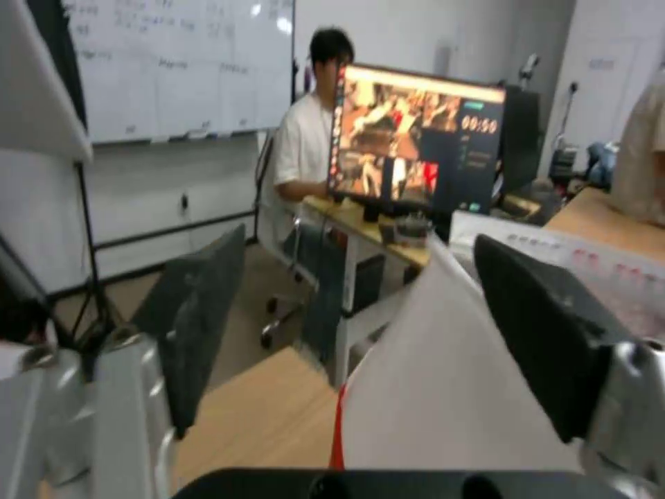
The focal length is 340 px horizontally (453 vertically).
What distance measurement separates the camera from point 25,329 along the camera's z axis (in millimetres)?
1704

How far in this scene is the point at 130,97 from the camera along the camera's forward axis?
82.82 inches

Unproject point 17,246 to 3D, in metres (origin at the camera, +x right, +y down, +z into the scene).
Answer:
(-1.966, -0.009, 2.079)

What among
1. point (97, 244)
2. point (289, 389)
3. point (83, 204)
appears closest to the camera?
point (289, 389)

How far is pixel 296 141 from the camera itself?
1787 mm

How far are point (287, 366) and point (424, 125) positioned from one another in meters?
0.870

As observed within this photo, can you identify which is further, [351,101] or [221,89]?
[221,89]

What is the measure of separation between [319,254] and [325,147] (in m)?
0.446

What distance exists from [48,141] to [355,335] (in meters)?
1.360

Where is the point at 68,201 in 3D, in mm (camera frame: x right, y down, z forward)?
(-1736, -234, 2196)

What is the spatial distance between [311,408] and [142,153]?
7.709ft

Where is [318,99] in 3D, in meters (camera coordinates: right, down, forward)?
(-0.071, -0.630, 1.890)

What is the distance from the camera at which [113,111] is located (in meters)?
2.056

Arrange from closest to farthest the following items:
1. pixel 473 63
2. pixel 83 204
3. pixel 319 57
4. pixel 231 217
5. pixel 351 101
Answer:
pixel 351 101 → pixel 83 204 → pixel 319 57 → pixel 231 217 → pixel 473 63

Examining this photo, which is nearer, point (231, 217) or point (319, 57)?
point (319, 57)

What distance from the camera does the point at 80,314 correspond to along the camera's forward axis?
5.600ft

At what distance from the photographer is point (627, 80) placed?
4315mm

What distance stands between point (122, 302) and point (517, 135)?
2.625 metres

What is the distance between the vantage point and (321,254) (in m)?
1.773

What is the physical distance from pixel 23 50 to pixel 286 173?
1.052 meters

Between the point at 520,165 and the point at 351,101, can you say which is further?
the point at 520,165

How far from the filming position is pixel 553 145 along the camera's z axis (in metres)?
5.104

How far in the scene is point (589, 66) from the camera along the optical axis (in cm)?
458.6
